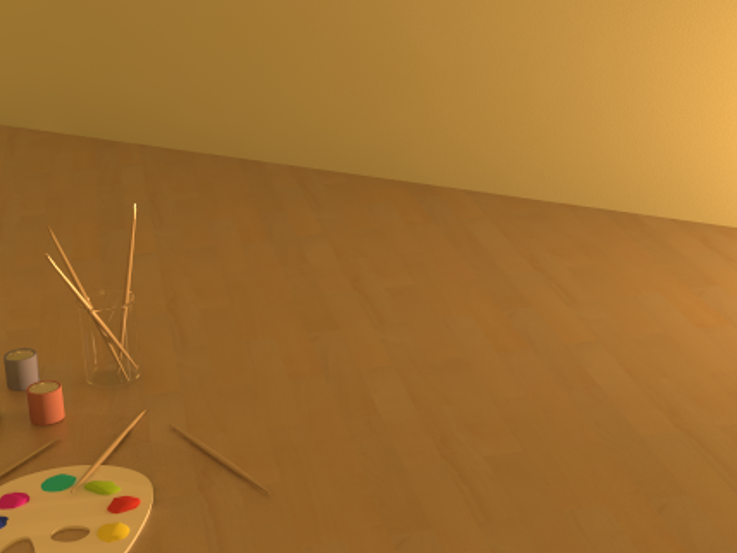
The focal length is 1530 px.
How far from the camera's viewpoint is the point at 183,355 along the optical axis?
2916 mm

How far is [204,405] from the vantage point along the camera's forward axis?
2700mm

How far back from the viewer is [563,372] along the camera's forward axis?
109 inches

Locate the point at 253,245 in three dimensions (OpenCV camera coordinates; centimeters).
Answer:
(-26, -7, 351)

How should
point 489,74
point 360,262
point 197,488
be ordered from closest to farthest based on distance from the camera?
point 197,488 → point 360,262 → point 489,74

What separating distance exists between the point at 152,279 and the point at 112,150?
3.80 feet

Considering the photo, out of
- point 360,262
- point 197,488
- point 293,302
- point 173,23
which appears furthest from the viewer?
point 173,23

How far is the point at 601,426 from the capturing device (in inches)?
100

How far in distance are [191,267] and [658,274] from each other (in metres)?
1.01

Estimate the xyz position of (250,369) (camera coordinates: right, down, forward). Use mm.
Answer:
(-218, 170, 2841)

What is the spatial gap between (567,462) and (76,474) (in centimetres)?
78

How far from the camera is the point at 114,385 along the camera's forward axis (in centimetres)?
278

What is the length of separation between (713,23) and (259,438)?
1459mm

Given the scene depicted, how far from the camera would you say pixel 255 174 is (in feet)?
13.3

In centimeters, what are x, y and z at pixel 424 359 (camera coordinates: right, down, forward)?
(10, 15, 284)

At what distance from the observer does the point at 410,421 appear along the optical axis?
2601 millimetres

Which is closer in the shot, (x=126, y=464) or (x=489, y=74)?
(x=126, y=464)

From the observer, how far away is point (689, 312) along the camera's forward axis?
299 centimetres

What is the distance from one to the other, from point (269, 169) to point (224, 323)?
1109 mm

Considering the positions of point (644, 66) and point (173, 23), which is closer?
point (644, 66)

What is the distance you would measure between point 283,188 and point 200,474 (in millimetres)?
1573

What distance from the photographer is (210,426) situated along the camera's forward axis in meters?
2.62

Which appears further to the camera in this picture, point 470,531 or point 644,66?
point 644,66
